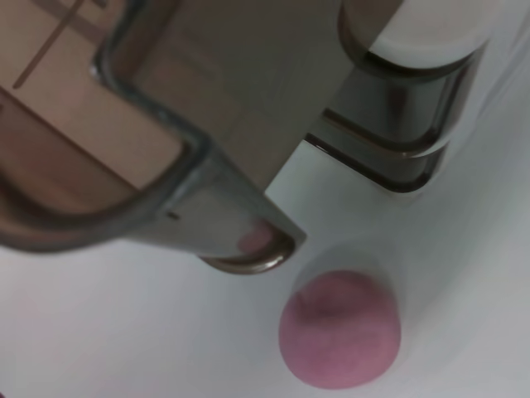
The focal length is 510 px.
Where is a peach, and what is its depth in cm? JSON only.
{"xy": [339, 329], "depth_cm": 32.1}
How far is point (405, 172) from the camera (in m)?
0.29
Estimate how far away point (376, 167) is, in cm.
30.6
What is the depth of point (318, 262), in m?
0.34
